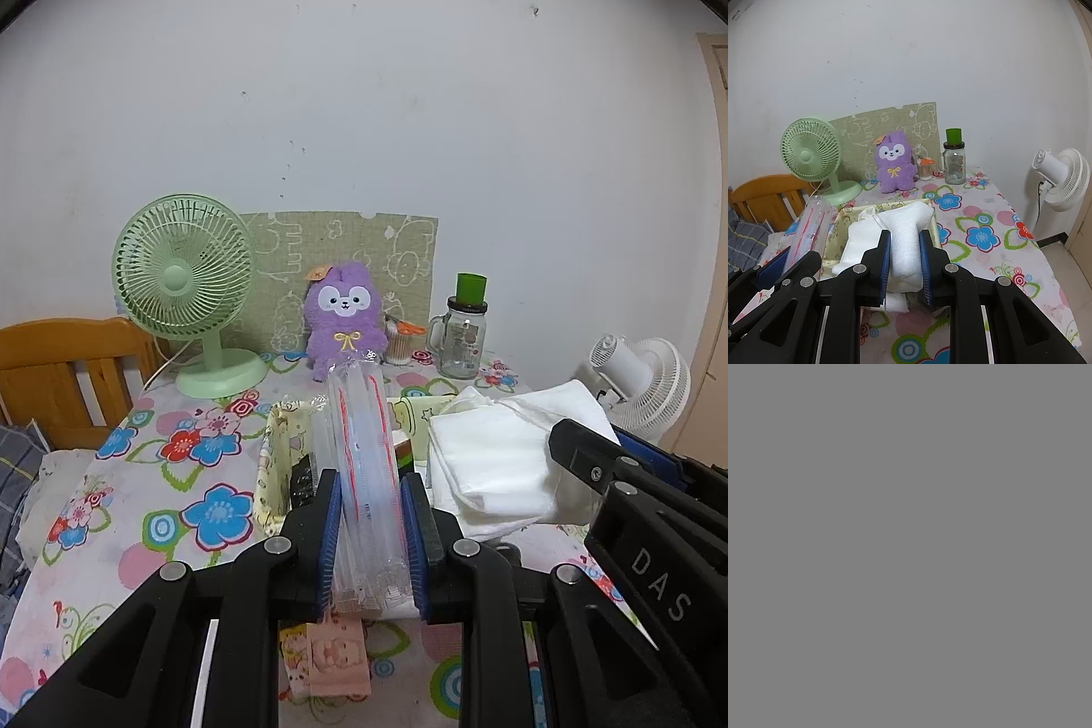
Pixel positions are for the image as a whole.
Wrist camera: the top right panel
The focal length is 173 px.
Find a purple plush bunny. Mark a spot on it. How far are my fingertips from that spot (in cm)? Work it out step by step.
Where the fingertips would meet: pixel (906, 239), depth ≈ 12.9 cm
Purple plush bunny: pixel (894, 162), depth ≈ 58.7 cm
Forward = object depth − fingertip depth = 58.7 − 12.9 = 45.8 cm
Right of the fingertips ≈ -3.6 cm
Down from the fingertips ≈ -13.8 cm
Straight-line distance = √(forward² + right² + down²) = √(45.8² + (-3.6)² + (-13.8)²) = 48.0 cm
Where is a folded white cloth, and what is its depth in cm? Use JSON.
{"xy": [906, 241], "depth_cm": 11.5}
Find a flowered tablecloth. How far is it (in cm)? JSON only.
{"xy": [984, 235], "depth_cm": 36.2}
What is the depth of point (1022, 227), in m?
0.349
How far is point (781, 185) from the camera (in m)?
0.738
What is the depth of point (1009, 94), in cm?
53.9
